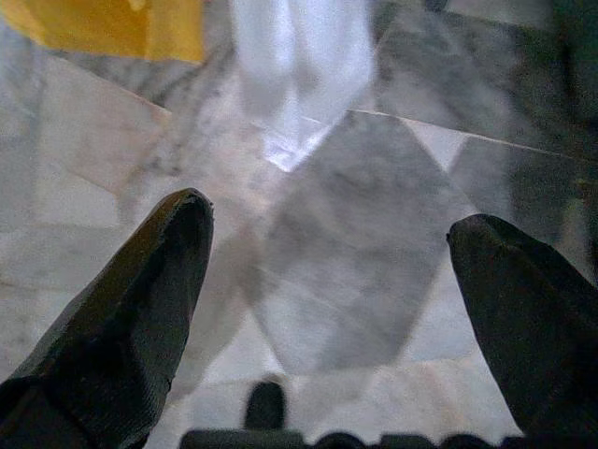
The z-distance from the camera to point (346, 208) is 71.1 cm.
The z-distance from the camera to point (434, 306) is 66.5 cm.
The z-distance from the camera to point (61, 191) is 75.3 cm.
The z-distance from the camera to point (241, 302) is 67.2 cm.
